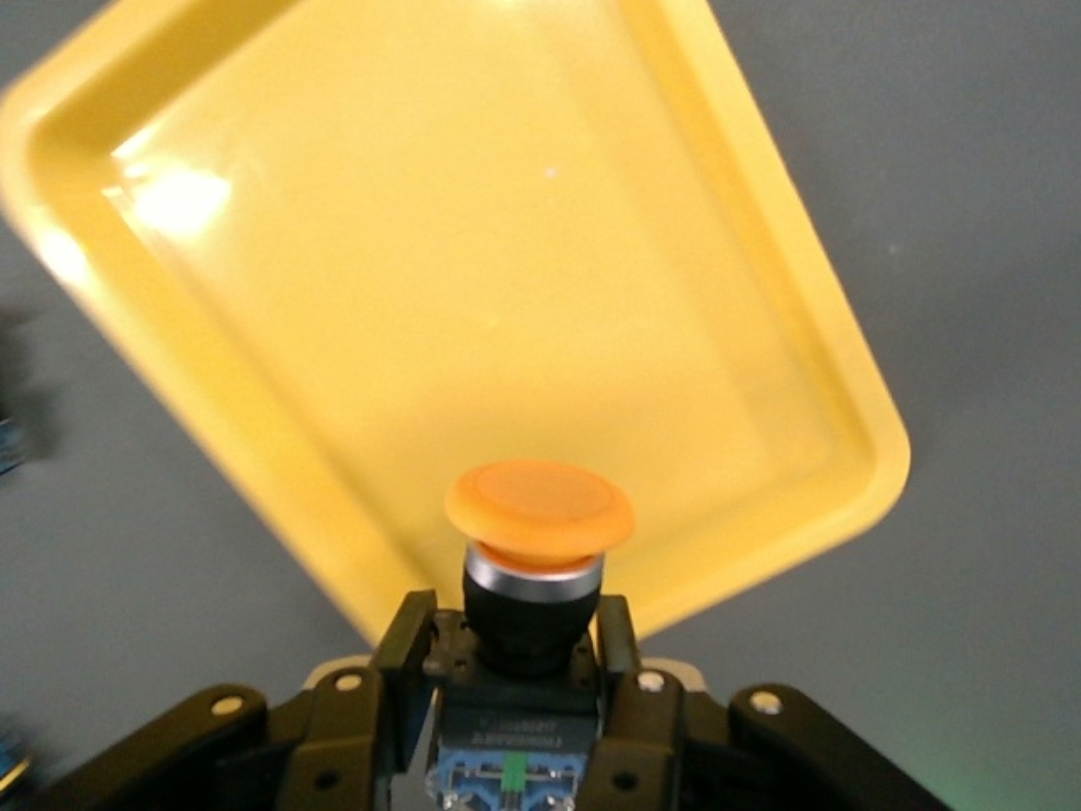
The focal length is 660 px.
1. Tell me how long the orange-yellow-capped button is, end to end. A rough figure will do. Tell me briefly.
Estimated 4 centimetres.
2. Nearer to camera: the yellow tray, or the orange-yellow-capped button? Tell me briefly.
The orange-yellow-capped button is nearer the lens.
